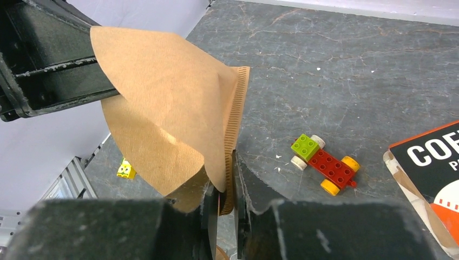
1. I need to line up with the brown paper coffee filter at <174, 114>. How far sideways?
2.4 centimetres to the left to line up with the brown paper coffee filter at <174, 114>.
